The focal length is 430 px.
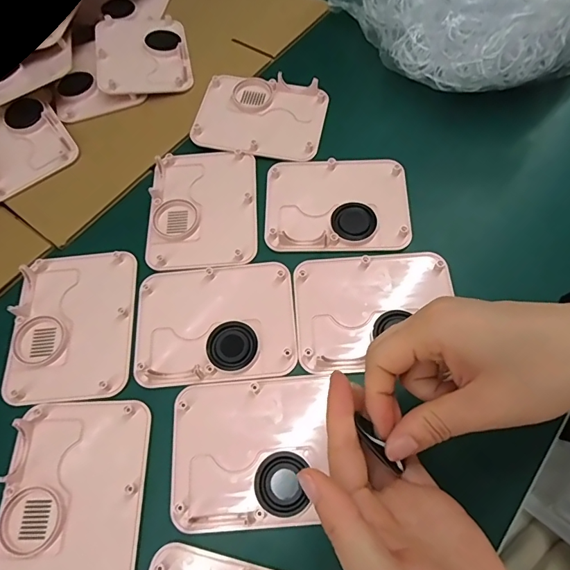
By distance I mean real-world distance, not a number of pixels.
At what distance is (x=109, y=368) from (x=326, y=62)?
14.83 inches

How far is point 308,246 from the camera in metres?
0.369

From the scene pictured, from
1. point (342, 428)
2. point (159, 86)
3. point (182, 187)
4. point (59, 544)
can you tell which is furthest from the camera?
point (159, 86)

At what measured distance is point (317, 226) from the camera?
14.77 inches

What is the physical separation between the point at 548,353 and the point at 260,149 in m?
0.311

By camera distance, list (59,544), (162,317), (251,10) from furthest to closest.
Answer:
(251,10)
(162,317)
(59,544)

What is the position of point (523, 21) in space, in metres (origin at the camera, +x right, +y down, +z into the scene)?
(0.203, -0.225, 0.369)

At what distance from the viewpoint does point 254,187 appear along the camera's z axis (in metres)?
0.402

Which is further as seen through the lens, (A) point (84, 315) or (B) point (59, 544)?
(A) point (84, 315)

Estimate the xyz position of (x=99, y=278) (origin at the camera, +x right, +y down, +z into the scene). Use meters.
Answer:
(-0.159, -0.006, 0.371)

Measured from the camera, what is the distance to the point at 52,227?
39.6 centimetres

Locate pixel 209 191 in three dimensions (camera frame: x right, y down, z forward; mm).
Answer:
(-71, -87, 404)

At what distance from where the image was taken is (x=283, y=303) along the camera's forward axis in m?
0.347

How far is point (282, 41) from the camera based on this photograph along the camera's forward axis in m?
0.485

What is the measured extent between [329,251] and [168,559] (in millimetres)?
251

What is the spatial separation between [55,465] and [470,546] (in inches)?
10.63

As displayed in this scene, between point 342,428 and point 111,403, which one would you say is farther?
point 111,403

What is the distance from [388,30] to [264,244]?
0.272 meters

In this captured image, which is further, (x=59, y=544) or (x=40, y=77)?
(x=40, y=77)

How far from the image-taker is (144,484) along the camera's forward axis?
0.299m

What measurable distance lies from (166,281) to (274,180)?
0.136 metres

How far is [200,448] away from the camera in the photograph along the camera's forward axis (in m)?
0.304

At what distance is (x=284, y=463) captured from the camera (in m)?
0.293
